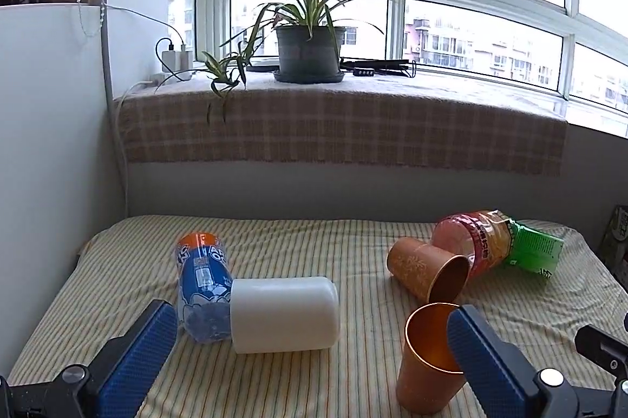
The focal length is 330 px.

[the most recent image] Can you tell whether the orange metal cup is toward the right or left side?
right

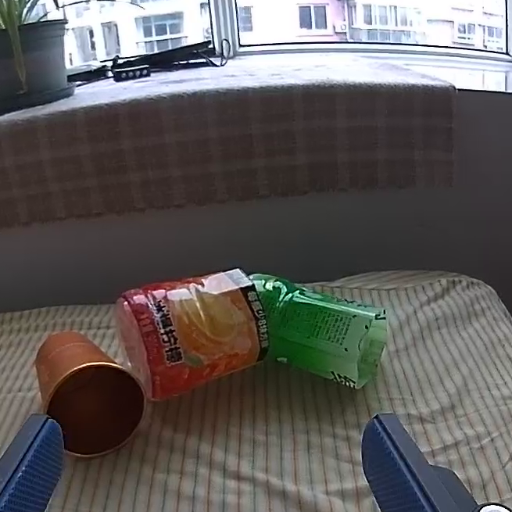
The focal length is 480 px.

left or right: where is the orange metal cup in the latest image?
left

